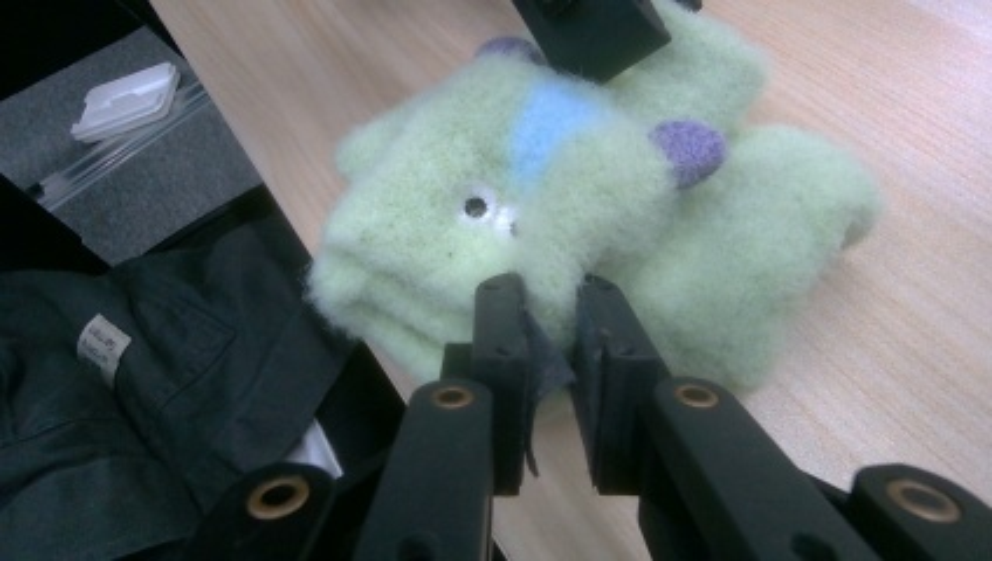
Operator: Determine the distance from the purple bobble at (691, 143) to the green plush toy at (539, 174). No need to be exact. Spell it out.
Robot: Thirty millimetres
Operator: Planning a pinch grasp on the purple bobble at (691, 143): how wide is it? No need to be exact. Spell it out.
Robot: Ten millimetres
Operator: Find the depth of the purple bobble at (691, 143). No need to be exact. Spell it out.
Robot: Ninety-eight millimetres
